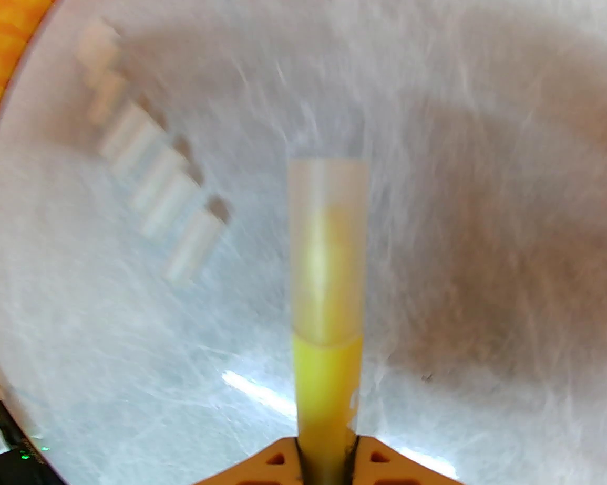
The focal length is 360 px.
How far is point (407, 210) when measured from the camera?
0.138 metres

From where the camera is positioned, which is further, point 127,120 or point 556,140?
point 127,120

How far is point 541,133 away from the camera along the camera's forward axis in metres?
0.121

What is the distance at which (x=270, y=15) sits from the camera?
165mm

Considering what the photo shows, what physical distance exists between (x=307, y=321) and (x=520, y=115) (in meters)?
0.131

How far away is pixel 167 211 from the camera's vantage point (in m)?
0.173

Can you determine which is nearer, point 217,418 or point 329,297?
point 329,297

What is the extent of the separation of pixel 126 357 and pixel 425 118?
19.9 cm

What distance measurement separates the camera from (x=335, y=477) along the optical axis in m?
0.072

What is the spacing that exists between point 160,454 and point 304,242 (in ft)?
0.603

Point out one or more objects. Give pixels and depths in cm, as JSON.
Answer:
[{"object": "yellow pen", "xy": [326, 386], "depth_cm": 6.7}, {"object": "worktop", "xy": [503, 138], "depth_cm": 12.6}]

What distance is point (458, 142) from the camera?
5.22 inches

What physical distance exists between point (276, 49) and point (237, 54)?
22 mm

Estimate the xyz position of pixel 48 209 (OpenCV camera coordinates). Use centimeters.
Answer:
(-19.7, -3.0, 21.4)

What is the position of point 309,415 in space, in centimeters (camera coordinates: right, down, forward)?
(0.1, 3.7, 7.0)

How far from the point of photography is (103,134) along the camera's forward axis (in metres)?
0.197

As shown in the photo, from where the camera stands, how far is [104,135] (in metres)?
0.197
